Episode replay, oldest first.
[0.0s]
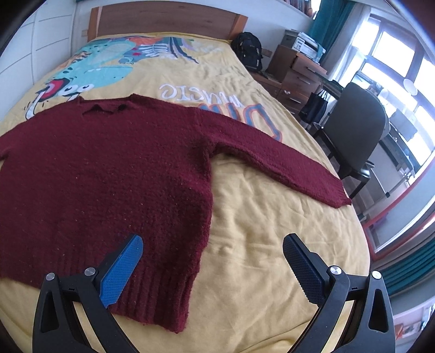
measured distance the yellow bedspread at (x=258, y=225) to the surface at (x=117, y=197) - 0.214 metres.
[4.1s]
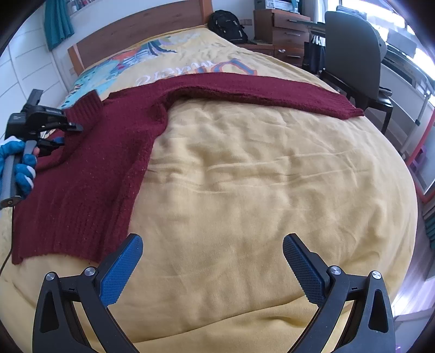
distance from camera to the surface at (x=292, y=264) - 0.089 metres.
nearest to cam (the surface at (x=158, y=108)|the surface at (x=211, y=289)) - The surface at (x=211, y=289).
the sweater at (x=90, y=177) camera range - 0.202 metres.
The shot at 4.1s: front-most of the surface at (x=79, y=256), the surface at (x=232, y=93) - The surface at (x=79, y=256).
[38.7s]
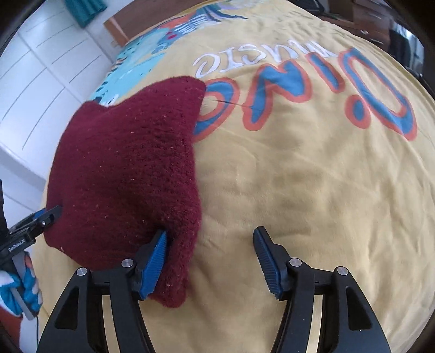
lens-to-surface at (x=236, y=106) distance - 0.174 metres.
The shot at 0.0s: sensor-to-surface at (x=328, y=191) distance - 0.348 metres.
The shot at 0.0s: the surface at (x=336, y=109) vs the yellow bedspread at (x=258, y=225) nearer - The yellow bedspread at (x=258, y=225).
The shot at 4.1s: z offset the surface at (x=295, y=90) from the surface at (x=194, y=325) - 0.161 metres.
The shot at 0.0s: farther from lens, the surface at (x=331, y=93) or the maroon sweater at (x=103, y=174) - The surface at (x=331, y=93).
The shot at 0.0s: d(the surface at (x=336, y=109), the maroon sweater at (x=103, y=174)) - 1.211 metres.
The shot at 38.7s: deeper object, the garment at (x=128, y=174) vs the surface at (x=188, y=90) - The surface at (x=188, y=90).
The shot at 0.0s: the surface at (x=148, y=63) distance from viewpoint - 0.595 metres.
